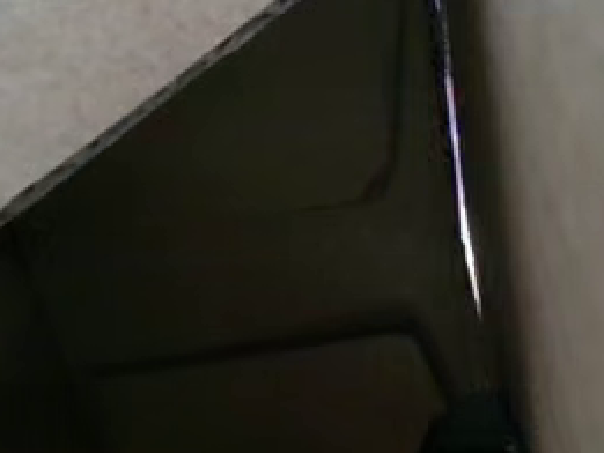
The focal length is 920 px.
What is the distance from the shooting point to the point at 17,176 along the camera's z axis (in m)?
0.056

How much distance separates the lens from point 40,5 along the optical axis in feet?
0.189

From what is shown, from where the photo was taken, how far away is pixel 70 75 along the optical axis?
57mm

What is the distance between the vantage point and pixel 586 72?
64mm

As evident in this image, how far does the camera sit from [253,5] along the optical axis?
0.187 ft
